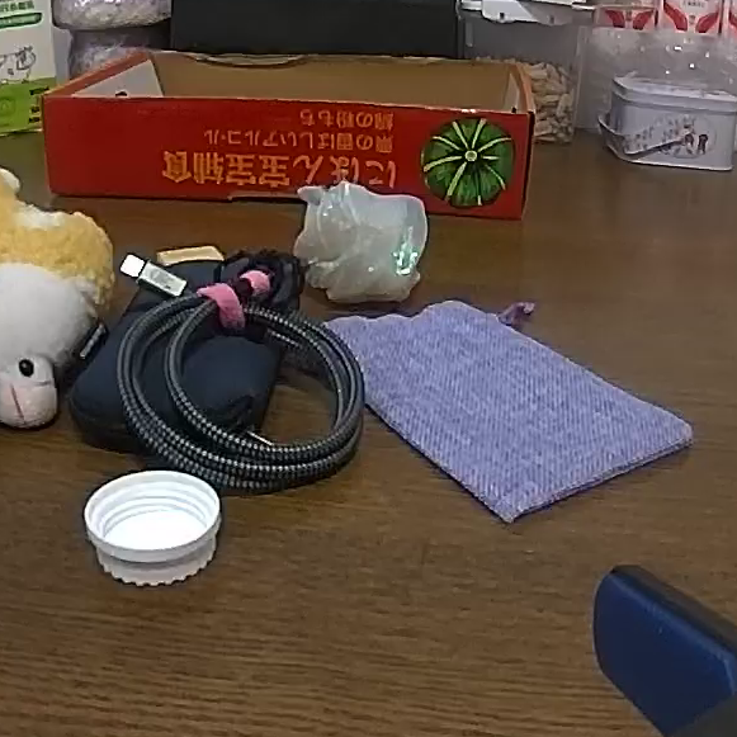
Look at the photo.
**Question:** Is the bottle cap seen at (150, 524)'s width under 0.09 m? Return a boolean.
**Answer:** true

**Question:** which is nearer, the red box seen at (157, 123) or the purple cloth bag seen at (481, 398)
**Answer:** purple cloth bag

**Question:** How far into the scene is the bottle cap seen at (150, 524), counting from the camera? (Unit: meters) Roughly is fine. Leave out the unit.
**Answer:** 0.28

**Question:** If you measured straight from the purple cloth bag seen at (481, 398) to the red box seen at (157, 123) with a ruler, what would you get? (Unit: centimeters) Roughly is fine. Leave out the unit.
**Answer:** 33

